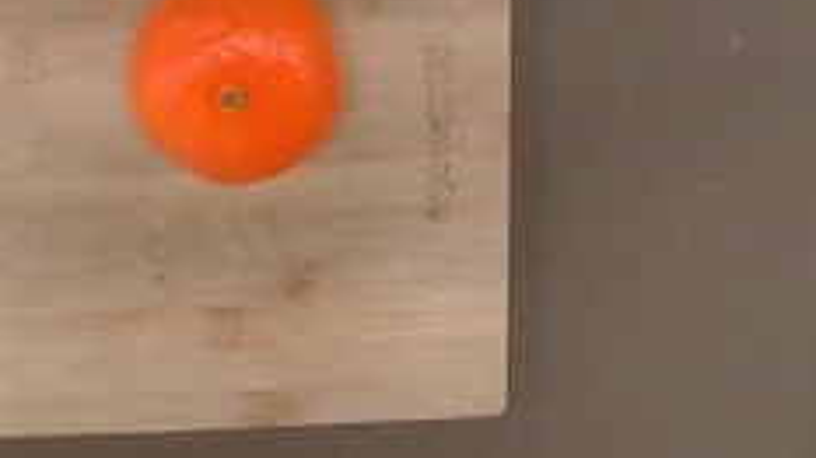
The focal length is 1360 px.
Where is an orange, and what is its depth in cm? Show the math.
Location: (232, 64)
Edge pixels: (132, 100), (333, 50)
Size in the image = √((333 - 132)² + (100 - 50)²) = 207 px
Real size ≈ 6.9 cm
Distance = focal length × real size / size in the image = 1360 × 6.9 / 207 = 45.3 cm
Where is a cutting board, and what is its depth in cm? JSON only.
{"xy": [106, 291], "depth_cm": 52.9}
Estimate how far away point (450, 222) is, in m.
0.520
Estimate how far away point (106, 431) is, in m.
0.546
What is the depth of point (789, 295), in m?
0.542
